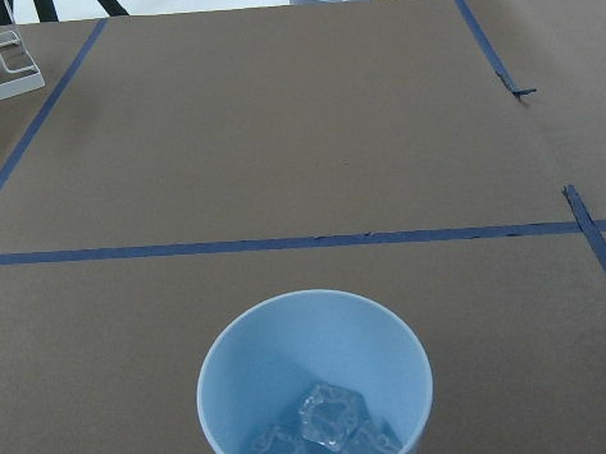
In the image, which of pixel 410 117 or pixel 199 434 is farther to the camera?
pixel 410 117

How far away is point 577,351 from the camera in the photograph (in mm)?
297

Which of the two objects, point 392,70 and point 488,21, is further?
point 488,21

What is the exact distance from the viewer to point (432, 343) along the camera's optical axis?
1.008 feet

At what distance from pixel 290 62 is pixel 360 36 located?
0.08 m

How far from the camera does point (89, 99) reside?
535mm

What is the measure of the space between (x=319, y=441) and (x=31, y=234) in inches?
10.12

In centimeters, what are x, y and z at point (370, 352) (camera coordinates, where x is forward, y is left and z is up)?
(22.9, -2.6, -4.8)

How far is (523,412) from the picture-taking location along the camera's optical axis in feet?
0.90

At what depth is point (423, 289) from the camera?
335mm

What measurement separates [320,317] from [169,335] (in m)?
0.13

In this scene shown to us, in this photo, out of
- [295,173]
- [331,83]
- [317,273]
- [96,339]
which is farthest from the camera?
[331,83]

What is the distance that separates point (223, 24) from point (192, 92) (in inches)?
5.87

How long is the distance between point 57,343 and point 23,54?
1.313 feet

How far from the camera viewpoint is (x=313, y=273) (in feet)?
1.15

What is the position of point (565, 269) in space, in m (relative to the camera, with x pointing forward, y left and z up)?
(0.338, -0.150, -0.024)

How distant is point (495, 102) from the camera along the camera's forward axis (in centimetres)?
48.2

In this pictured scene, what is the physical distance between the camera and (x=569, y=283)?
1.086ft

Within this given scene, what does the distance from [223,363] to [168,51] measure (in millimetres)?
464

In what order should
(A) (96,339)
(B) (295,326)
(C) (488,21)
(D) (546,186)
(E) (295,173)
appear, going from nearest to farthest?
(B) (295,326), (A) (96,339), (D) (546,186), (E) (295,173), (C) (488,21)

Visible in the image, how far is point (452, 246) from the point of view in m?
0.36

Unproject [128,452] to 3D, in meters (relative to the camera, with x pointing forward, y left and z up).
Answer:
(0.274, 0.080, -0.103)

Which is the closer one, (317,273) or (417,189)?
(317,273)
